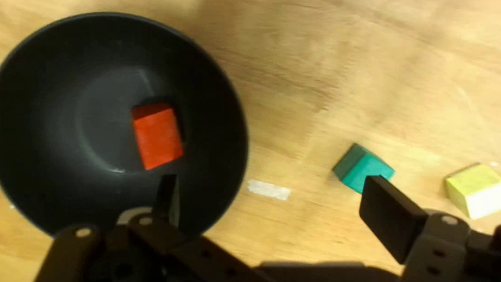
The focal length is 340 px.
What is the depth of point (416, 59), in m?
0.266
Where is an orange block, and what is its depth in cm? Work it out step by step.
Pixel: (160, 139)
Edges: (150, 105), (165, 163)
Span in pixels = sqrt((165 - 150)**2 + (163 - 105)**2) = 60 px
Physical span ~ 4.8 cm
Distance = focal length * physical span / span in pixels = 340 * 4.8 / 60 = 27.2 cm
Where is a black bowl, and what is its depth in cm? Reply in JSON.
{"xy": [28, 128], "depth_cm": 25.6}
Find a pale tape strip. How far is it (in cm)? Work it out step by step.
Pixel: (269, 189)
Edges: (247, 184), (289, 195)
Span in pixels = sqrt((289 - 247)**2 + (195 - 184)**2) = 43 px
Physical span ~ 4.1 cm
Distance = focal length * physical span / span in pixels = 340 * 4.1 / 43 = 32.4 cm
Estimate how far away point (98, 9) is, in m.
0.253
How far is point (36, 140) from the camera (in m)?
0.264
